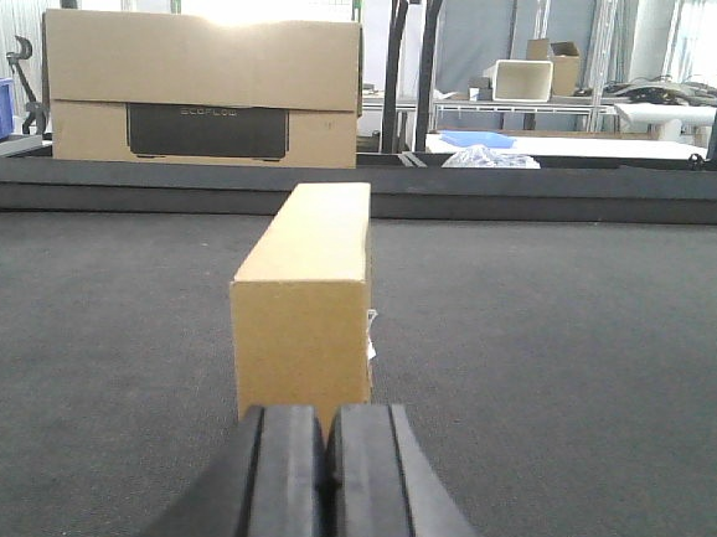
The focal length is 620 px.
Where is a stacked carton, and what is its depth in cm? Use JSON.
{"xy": [202, 88], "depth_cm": 95.2}
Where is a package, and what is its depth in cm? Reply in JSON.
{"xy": [304, 299], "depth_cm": 25.5}
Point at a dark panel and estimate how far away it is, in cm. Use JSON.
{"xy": [207, 130], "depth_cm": 97.2}
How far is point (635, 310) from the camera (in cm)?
65.4
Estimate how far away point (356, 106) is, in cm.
97.4
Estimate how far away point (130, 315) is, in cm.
59.2
